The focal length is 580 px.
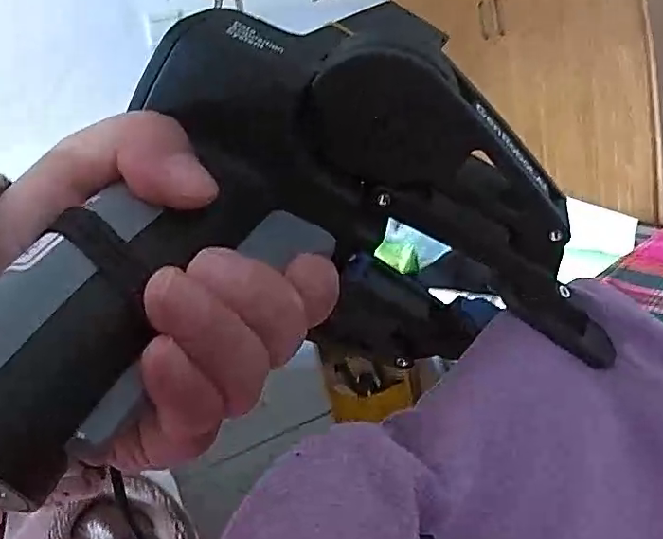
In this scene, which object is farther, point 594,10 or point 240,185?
point 594,10

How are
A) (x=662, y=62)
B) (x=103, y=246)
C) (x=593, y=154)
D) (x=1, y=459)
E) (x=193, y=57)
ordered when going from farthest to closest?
1. (x=593, y=154)
2. (x=662, y=62)
3. (x=193, y=57)
4. (x=103, y=246)
5. (x=1, y=459)

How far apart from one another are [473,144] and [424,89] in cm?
2.2

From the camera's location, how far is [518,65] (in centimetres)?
128.8

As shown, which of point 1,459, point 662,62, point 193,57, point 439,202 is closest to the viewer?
point 1,459

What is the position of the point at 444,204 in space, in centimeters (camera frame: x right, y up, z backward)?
(3.5, 2.1, -17.8)

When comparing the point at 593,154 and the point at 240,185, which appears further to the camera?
the point at 593,154

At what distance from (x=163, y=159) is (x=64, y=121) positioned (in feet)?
4.384

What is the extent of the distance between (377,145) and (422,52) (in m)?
0.029

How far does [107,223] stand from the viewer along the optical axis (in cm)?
12.8

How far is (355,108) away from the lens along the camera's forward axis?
152 mm

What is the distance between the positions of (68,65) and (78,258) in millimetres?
1377

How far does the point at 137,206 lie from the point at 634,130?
1.188 meters

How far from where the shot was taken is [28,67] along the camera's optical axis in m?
1.203

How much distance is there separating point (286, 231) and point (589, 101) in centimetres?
120.0

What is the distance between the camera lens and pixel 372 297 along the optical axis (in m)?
0.216

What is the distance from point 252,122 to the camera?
0.497 feet

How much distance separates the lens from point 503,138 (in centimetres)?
16.0

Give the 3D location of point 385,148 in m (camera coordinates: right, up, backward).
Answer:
(0.015, 0.034, -0.158)

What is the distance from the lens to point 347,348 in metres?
0.235

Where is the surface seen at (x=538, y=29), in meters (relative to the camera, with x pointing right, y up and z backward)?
(0.454, 0.574, -1.201)

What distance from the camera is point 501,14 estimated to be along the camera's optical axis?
4.192 feet

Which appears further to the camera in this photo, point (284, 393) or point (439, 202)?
point (284, 393)
